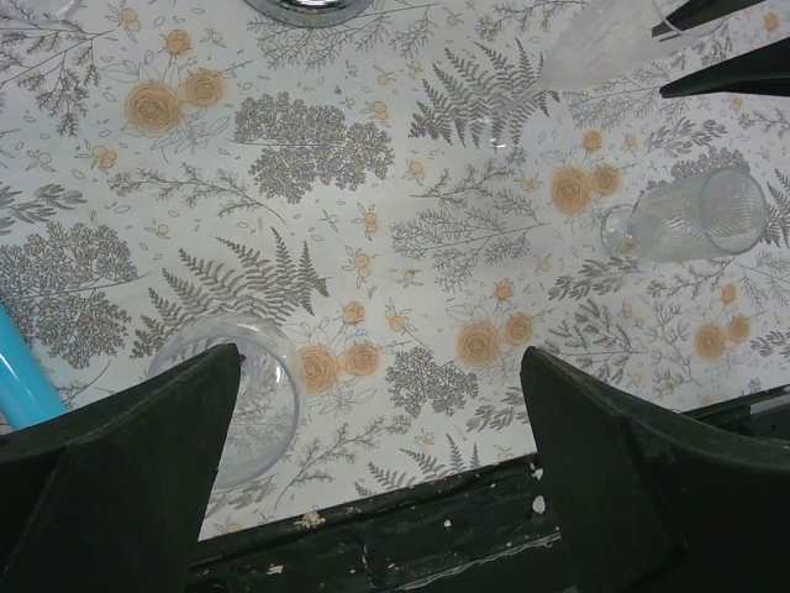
What's the lateral misalignment of the light blue cylinder located at x=31, y=402 relative to the jaws, in cm? Digits only. Count left as positive. +23.4
tcp to the floral cloth located at x=206, y=157 along the approach axis, how far
Measure in cm. Digits only. 24.4
Looking at the image, how far left or right of the fingertips is the floral cloth located at x=206, y=157, in cm? Digits only. Positive means left. +14.0
Report the distance the light blue cylinder located at x=31, y=402 lies ahead of the fingertips along the gripper's heading. Measure in cm. Digits only. 6.8
